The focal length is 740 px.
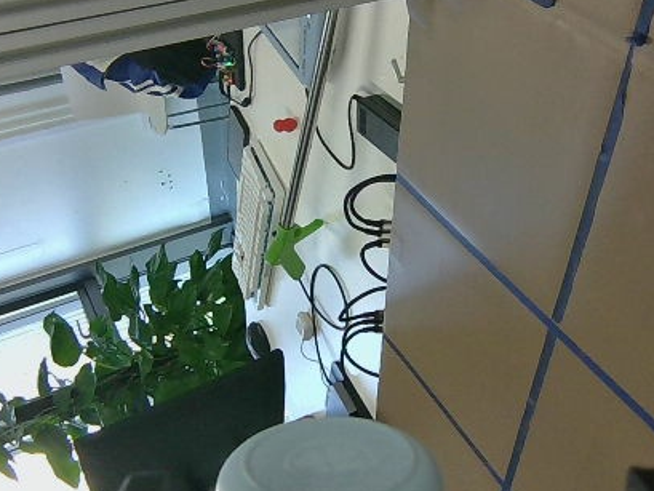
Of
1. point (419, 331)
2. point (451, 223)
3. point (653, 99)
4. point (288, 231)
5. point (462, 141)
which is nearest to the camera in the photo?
point (653, 99)

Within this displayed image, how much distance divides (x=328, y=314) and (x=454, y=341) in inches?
21.18

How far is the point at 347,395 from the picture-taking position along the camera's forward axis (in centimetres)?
126.6

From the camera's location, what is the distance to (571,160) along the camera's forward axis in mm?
527

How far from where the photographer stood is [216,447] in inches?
46.23

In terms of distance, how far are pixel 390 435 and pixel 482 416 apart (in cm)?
59.1

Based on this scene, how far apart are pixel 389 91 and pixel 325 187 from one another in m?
0.286

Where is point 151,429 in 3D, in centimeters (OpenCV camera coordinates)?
(-24.8, 25.9, 106.2)

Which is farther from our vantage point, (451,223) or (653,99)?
(451,223)

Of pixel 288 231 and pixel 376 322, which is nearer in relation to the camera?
pixel 376 322

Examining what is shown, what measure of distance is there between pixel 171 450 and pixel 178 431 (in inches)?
1.64

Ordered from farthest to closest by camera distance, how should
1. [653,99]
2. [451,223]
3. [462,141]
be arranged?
1. [451,223]
2. [462,141]
3. [653,99]

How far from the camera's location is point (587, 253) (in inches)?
21.35

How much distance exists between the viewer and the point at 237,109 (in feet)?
4.560

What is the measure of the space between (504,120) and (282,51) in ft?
1.762

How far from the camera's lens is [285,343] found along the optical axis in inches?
62.75

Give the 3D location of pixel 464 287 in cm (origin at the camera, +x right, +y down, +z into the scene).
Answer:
(13.2, 4.0, 71.3)

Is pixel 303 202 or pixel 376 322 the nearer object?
pixel 376 322

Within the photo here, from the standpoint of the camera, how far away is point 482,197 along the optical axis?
2.096ft

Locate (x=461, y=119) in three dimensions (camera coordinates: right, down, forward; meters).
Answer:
(0.114, -0.108, 0.628)

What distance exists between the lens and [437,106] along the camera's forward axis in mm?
654

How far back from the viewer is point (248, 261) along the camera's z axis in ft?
5.044

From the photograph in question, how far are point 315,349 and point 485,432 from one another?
0.651 meters
